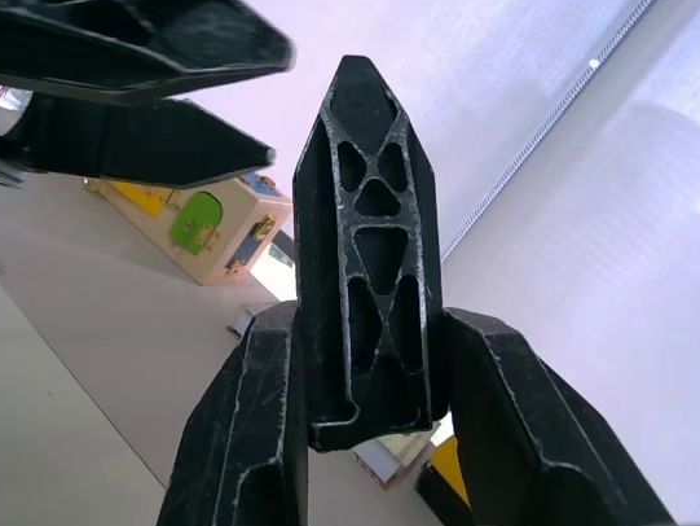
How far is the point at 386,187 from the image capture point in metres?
0.09

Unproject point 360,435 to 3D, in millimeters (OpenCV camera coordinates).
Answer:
(2, 30, 88)

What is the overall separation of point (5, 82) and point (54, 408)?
1.037ft

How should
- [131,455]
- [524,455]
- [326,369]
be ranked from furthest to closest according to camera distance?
[131,455] > [326,369] > [524,455]

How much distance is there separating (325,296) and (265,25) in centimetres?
4.5

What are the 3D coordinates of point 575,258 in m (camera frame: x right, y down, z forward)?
(0.345, -0.007, 0.781)

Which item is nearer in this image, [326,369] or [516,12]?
[326,369]

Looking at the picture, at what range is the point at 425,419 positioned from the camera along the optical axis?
3.51 inches

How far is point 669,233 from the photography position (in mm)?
747

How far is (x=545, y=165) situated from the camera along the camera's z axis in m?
0.80

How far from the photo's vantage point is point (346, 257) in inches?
3.55

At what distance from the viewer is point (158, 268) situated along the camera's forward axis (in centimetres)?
59.2

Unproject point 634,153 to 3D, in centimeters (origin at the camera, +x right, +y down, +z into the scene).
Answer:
(42.7, -16.4, 76.5)

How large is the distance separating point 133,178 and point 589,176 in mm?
767

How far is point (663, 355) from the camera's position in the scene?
2.415 feet

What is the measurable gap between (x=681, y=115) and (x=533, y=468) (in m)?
0.86

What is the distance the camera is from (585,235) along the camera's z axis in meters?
0.78

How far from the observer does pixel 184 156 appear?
0.15 m

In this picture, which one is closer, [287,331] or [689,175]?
[287,331]

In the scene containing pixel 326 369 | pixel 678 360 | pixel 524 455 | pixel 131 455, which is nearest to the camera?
pixel 524 455

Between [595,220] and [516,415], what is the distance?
2.619ft

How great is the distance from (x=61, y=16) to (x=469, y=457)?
87mm

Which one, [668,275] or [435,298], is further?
[668,275]
